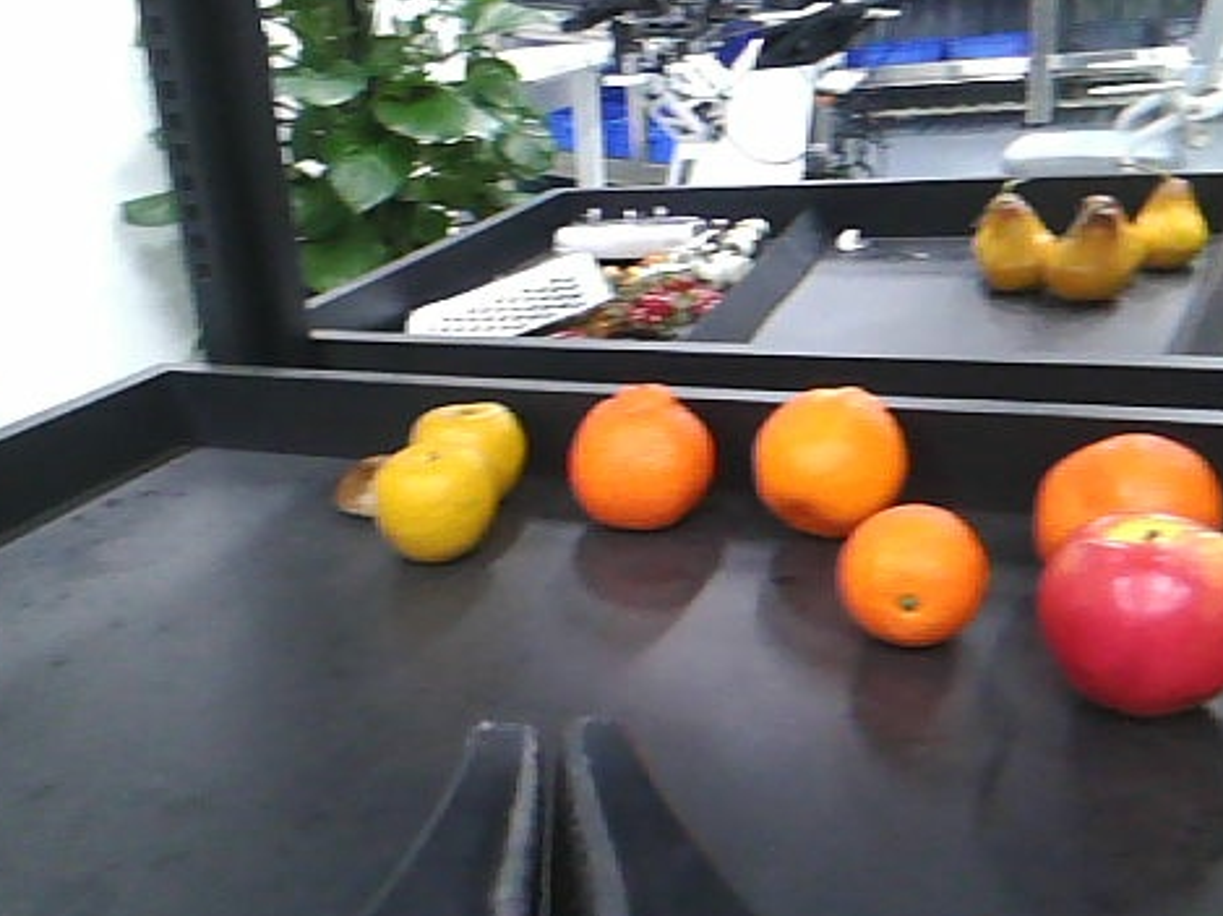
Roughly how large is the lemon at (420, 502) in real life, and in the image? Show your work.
Real size ≈ 8.0 cm
Edges: (376, 502), (496, 502)
Size in the image = 496 − 376 = 120 px
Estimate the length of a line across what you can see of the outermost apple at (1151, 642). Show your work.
Real size ≈ 9.5 cm
Edges: (1151, 515), (1151, 716)
Size in the image = 716 − 515 = 201 px
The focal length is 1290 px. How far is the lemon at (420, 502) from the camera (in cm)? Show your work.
Depth = focal length × real size / size in the image = 1290 × 8.0 / 120 = 86.0 cm
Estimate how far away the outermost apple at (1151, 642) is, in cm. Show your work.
Depth = focal length × real size / size in the image = 1290 × 9.5 / 201 = 61.0 cm
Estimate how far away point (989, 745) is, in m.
0.61
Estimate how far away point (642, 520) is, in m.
0.86
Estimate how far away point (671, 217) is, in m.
1.64
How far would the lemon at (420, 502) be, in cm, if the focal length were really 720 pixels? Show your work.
Depth = focal length × real size / size in the image = 720 × 8.0 / 120 = 48.0 cm
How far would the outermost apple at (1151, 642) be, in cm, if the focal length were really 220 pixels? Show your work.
Depth = focal length × real size / size in the image = 220 × 9.5 / 201 = 10.4 cm
